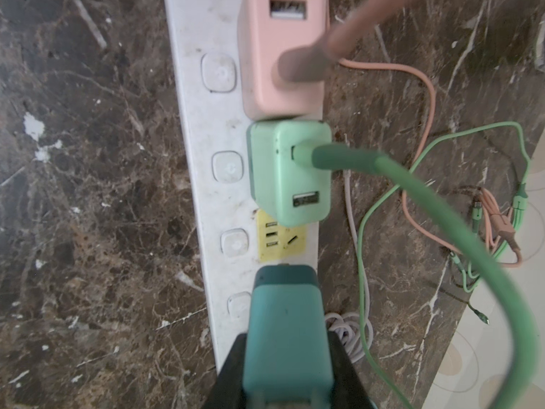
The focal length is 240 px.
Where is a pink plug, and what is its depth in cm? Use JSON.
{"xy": [279, 59], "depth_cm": 8.1}
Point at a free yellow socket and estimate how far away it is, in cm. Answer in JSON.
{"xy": [279, 239], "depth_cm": 15.3}
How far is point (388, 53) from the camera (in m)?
0.184
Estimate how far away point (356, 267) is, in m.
0.237
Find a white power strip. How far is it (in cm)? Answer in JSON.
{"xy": [202, 204], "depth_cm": 12.7}
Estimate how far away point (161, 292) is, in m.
0.162
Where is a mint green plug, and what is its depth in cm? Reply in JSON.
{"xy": [287, 174], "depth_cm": 9.4}
